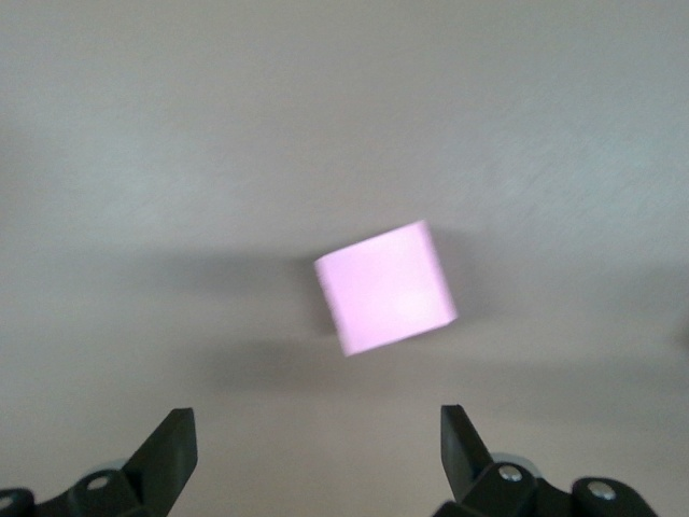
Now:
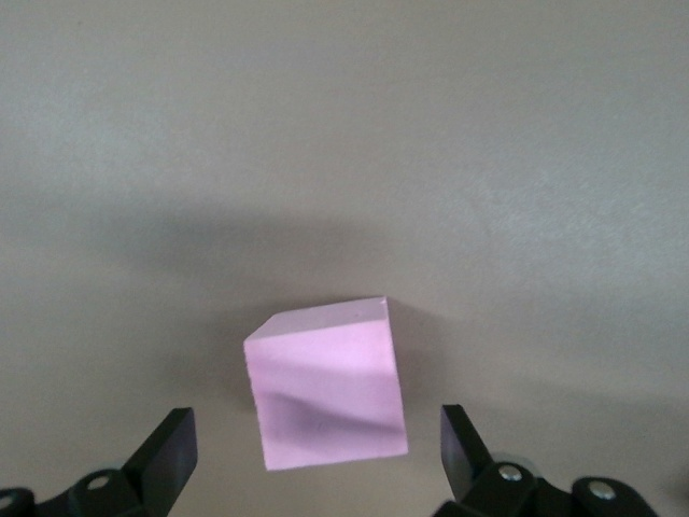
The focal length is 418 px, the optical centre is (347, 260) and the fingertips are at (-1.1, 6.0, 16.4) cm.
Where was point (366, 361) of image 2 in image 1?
[417, 271]
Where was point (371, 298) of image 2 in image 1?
[413, 223]
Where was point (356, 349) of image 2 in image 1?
[408, 263]
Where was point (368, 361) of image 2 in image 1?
[419, 271]
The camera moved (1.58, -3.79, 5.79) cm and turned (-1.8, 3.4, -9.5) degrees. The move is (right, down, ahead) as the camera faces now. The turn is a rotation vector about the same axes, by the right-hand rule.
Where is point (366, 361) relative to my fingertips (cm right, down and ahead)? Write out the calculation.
Match in image 1: (417, 271)
Lens distortion: small
Without the rotation = (417, 271) rotated by (1.8, -3.4, 9.5) degrees = (390, 267)
Parallax in y = 267 - 361 = -94 px
Pixels from centre = 267 - 260 = 7 px
Depth = (focal length · move down - pixels from centre · move ahead) / parallax = (418 · (-3.79) - 7 · 5.79) / (-94) = (-1584.22 - 40.53) / (-94) = -1624.75 / (-94) = 17.3 cm
Right of the camera = (x - centre x) · depth / focal length = (366 - 347) · 17.3 / 418 = 0.8 cm
Down from the camera = (y - centre y) · depth / focal length = (361 - 260) · 17.3 / 418 = 4.2 cm
Offset = (right, down, depth) - fingertips = (0.8, 4.2, 17.3) - (-1.1, 6.0, 16.4) = (1.9, -1.8, 0.9) cm
Would closing now pinch that exact spot? maybe
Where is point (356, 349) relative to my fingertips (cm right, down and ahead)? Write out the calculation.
Match in image 1: (408, 263)
Lens distortion: small
Without the rotation = (408, 263) rotated by (1.8, -3.4, 9.5) degrees = (383, 258)
Parallax in y = 258 - 349 = -91 px
Pixels from centre = 258 - 260 = -2 px
Depth = (focal length · move down - pixels from centre · move ahead) / parallax = (418 · (-3.79) - (-2) · 5.79) / (-91) = (-1584.22 - (-11.58)) / (-91) = -1572.64 / (-91) = 17.3 cm
Right of the camera = (x - centre x) · depth / focal length = (356 - 347) · 17.3 / 418 = 0.4 cm
Down from the camera = (y - centre y) · depth / focal length = (349 - 260) · 17.3 / 418 = 3.7 cm
Offset = (right, down, depth) - fingertips = (0.4, 3.7, 17.3) - (-1.1, 6.0, 16.4) = (1.5, -2.3, 0.9) cm
Would closing now pinch that exact spot? no
